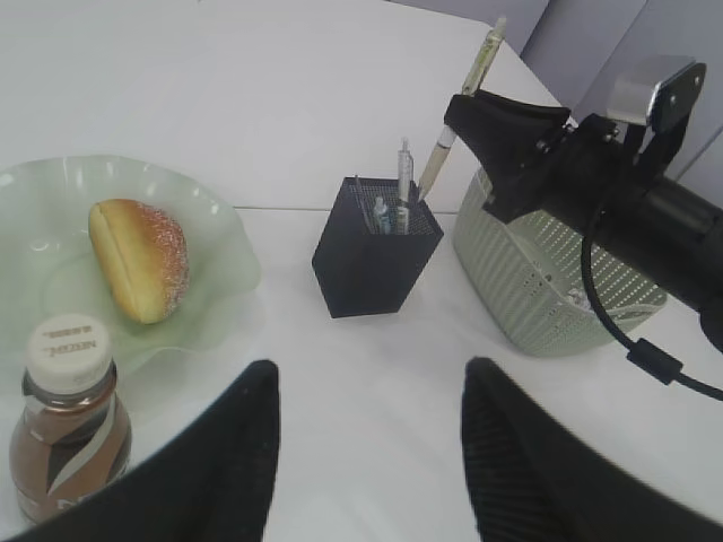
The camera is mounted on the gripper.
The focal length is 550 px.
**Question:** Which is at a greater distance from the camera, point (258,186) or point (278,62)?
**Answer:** Point (278,62).

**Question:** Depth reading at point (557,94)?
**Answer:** 135 cm.

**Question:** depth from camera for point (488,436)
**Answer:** 10 cm.

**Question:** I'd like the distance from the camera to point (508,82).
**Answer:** 104 cm.

